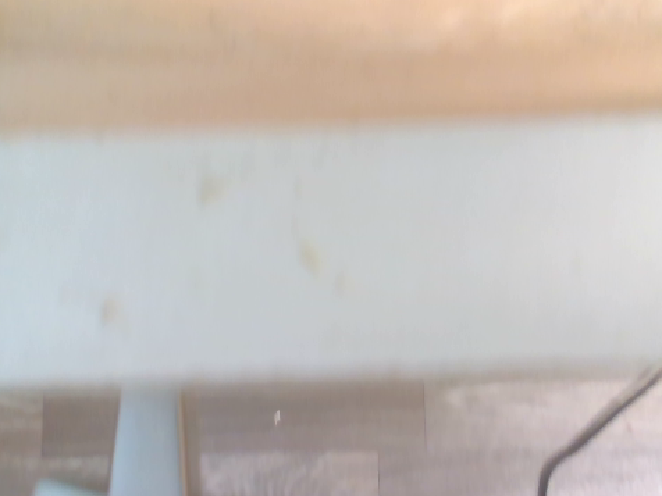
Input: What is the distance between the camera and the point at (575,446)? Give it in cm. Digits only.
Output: 87.3
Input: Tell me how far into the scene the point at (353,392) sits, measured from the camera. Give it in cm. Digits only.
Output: 88.7
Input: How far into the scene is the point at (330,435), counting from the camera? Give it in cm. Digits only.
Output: 88.0
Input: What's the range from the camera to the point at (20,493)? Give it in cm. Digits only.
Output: 88.0
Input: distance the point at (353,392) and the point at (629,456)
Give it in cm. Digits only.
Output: 29.0
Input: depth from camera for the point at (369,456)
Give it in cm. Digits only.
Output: 87.6
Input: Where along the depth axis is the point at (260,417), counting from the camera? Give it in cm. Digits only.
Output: 88.4
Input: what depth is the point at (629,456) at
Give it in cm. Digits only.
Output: 87.0
